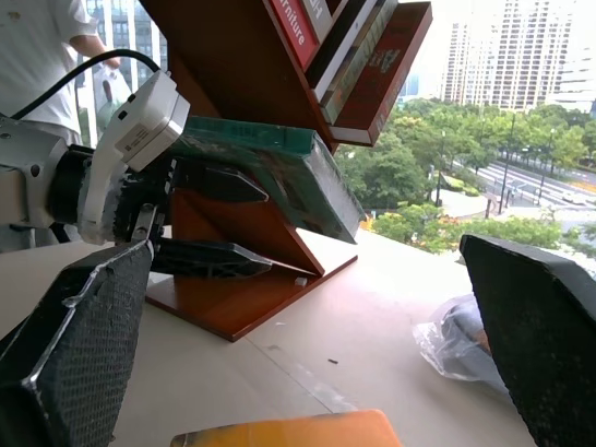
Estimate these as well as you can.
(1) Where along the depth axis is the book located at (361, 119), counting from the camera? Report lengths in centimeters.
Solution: About 45.7 cm
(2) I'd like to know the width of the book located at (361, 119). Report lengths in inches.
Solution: About 1.8 in
